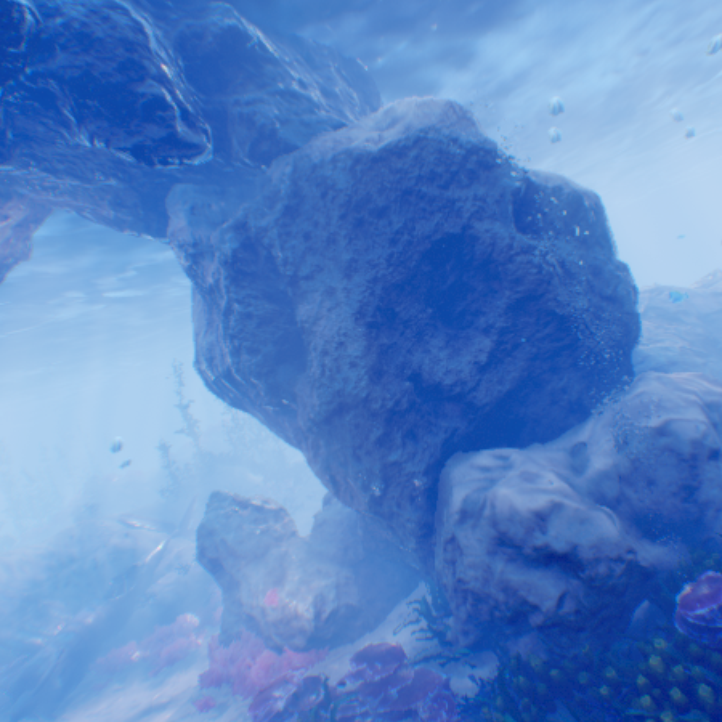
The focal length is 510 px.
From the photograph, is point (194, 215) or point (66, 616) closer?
point (194, 215)

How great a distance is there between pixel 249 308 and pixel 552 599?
750cm

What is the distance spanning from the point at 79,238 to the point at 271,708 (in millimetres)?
16324

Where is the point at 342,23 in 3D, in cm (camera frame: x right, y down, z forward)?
(-36, -749, 1109)

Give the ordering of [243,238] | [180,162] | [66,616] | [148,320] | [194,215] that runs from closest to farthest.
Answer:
[180,162]
[243,238]
[194,215]
[66,616]
[148,320]

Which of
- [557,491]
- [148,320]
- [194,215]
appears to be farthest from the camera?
[148,320]

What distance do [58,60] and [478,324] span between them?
804 centimetres

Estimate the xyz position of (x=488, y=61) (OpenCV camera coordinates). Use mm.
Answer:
(3913, -9097, 14771)

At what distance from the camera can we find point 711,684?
6094mm

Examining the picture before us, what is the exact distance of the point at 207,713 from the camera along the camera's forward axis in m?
11.1

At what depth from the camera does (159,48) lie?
339 inches

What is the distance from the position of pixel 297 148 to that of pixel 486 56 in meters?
8.24

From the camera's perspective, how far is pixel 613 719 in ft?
22.1

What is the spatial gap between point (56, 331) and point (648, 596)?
33.2m

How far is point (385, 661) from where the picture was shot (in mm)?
8653

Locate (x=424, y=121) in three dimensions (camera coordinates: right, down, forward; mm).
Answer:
(1175, -4326, 8937)

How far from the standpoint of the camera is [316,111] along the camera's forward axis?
34.4 ft

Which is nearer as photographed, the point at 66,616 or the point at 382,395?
the point at 382,395

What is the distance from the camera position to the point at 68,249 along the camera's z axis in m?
19.6

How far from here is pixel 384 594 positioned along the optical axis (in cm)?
1241

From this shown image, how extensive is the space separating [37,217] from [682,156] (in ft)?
168

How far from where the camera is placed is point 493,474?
8.91 m

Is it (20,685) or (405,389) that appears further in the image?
(20,685)
